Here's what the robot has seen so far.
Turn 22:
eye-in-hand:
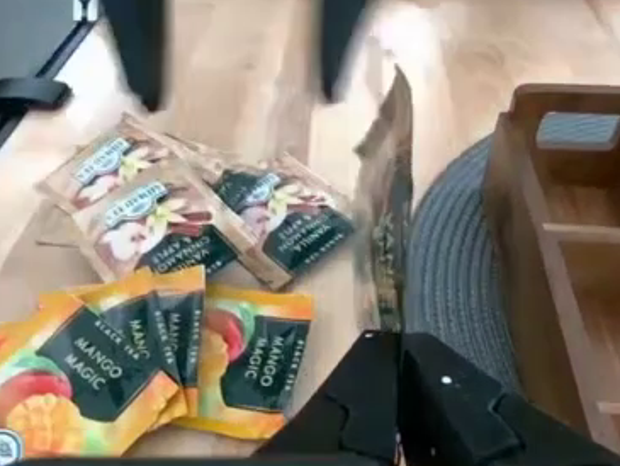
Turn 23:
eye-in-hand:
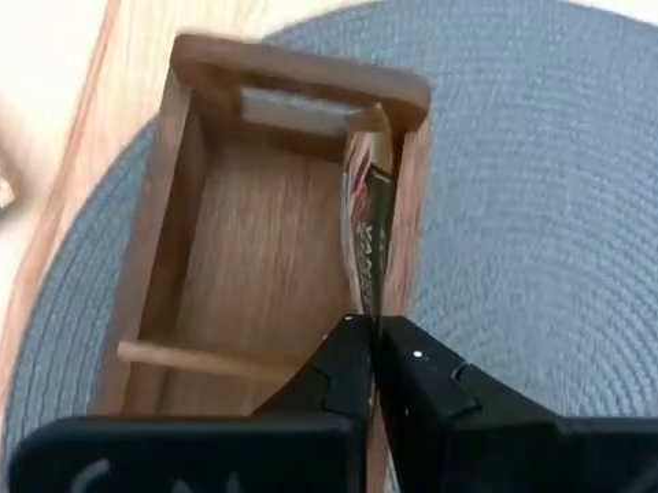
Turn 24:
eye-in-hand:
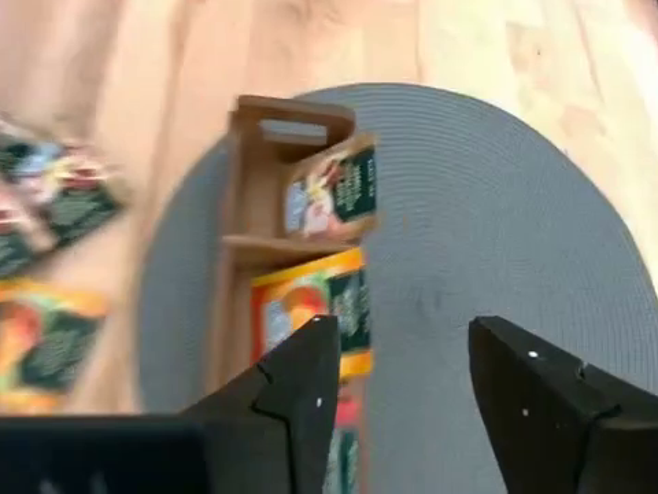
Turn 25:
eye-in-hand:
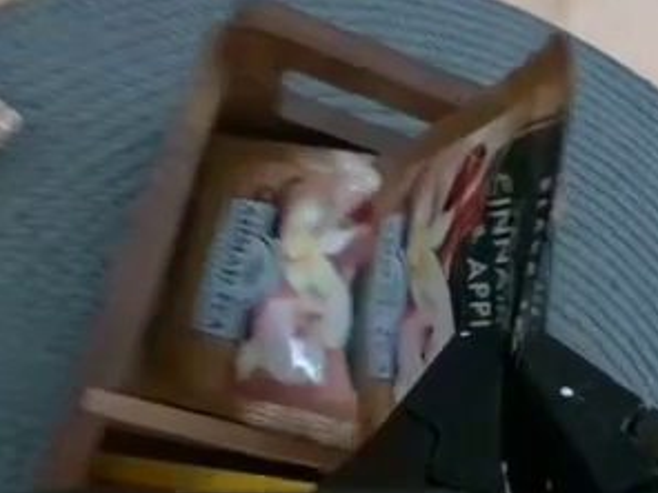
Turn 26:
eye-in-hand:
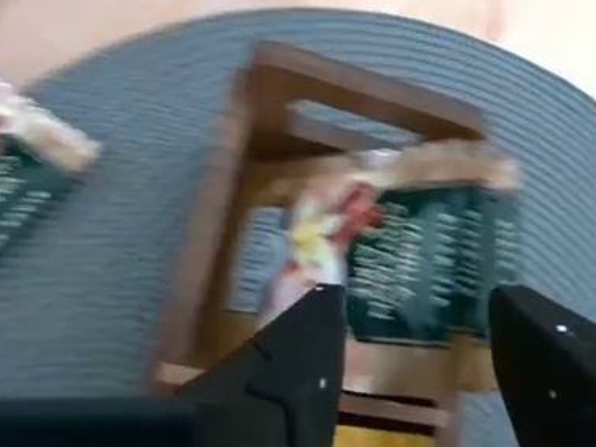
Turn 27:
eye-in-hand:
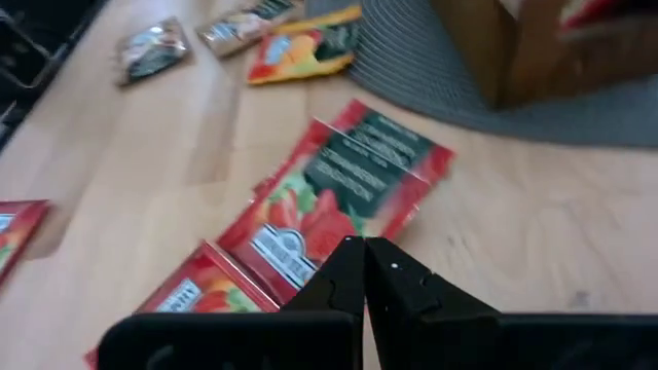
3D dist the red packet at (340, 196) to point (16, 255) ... 178 mm
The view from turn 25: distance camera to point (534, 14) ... 254 mm
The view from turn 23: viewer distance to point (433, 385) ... 69 mm
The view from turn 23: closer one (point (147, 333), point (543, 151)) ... point (147, 333)
